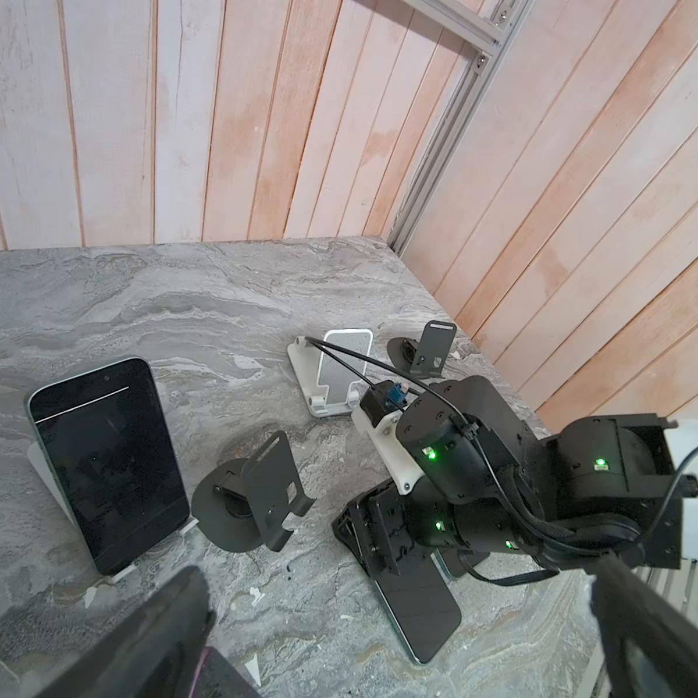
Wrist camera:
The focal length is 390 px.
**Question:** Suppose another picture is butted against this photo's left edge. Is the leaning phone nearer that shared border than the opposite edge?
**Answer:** Yes

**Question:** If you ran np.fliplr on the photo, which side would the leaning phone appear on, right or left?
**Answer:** Right

